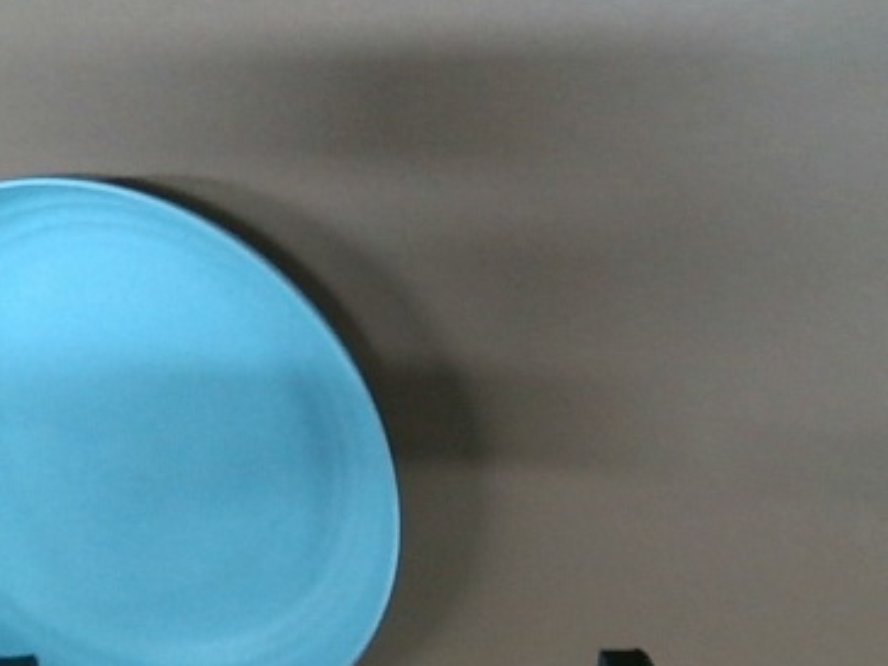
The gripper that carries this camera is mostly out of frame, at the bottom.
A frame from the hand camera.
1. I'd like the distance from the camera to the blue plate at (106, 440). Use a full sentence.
Looking through the camera, the blue plate is about 33.0 cm away.
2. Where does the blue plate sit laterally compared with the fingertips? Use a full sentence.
Compared with the fingertips, the blue plate sits off to the side by 8.6 cm to the left.
